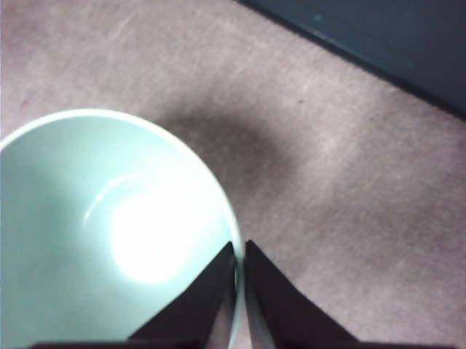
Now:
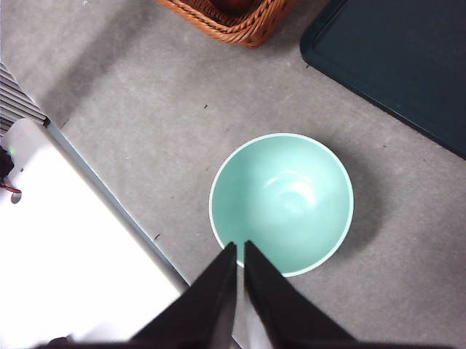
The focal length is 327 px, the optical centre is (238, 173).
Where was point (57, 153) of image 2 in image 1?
out of view
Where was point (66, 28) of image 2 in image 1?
out of view
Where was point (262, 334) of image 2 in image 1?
on the gripper
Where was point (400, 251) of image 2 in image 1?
[345, 292]
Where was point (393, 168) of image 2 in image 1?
[319, 141]
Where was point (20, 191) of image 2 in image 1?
out of view
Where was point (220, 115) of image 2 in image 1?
[9, 75]
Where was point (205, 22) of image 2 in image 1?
out of view
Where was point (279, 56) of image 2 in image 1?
out of view
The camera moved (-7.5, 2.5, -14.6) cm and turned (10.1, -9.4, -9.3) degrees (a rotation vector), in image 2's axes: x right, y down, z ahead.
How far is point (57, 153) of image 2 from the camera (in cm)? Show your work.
Match in image 1: out of view, so can't triangulate
Depth by eye ≈ 44.0 cm
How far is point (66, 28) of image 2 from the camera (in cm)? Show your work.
Match in image 1: out of view, so can't triangulate
Depth by eye ≈ 50.3 cm
